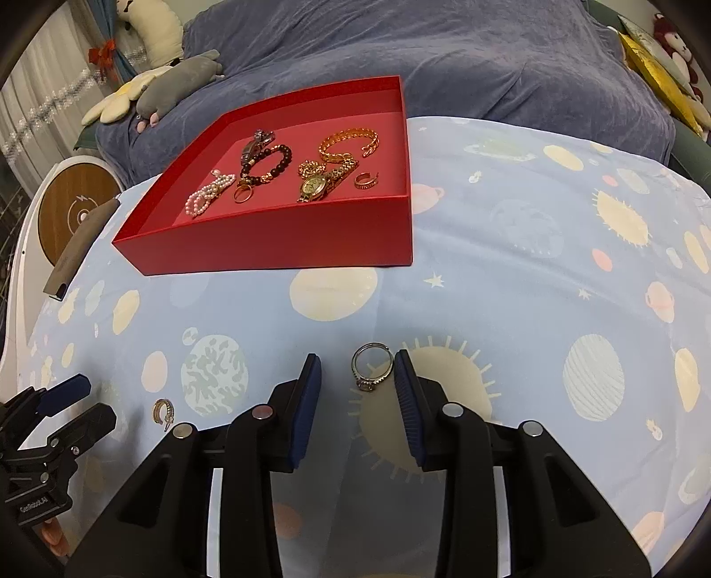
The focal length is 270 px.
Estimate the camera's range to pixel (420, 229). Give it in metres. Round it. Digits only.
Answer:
0.17
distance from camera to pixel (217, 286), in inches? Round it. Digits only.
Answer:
7
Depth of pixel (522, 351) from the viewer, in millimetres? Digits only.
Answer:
115
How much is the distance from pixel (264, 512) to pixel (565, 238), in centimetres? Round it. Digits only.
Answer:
21
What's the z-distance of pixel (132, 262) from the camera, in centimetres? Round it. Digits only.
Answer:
18
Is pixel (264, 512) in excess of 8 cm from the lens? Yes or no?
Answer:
no
